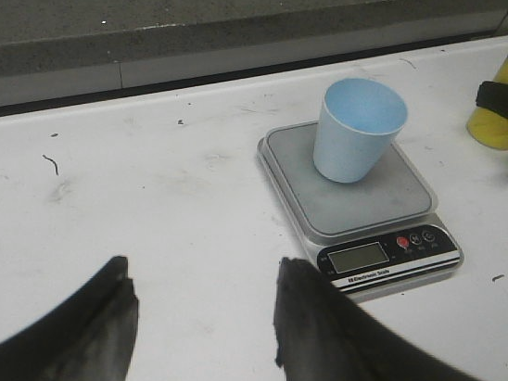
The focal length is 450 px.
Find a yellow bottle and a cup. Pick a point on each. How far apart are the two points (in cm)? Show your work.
Yellow bottle: at (486, 126), depth ≈ 54.3 cm
Cup: at (362, 117), depth ≈ 44.8 cm
Offset across the image ≈ 17.7 cm
Depth offset = 54.3 − 44.8 = 9.5 cm
Total distance = √(offset across the image² + depth offset²) = √(17.7² + 9.5²) = 20.1 cm
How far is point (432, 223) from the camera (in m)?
0.454
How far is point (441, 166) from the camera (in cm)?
53.2
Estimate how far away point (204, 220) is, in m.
0.464
